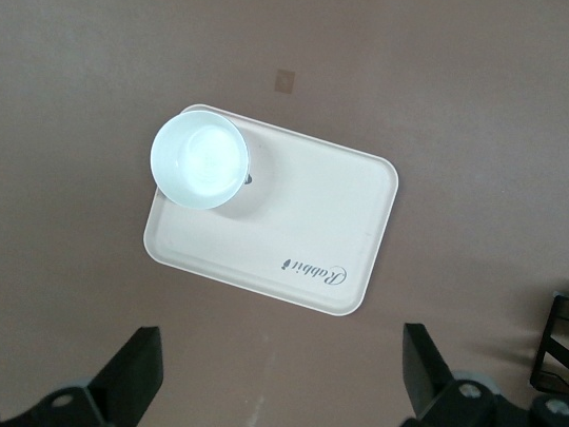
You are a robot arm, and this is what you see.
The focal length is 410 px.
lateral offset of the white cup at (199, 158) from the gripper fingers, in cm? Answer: Probably 13.4 cm to the left.
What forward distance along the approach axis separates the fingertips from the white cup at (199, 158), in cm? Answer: 37.4 cm more.
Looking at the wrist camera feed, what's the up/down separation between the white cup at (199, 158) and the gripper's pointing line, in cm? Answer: Approximately 5.6 cm up.
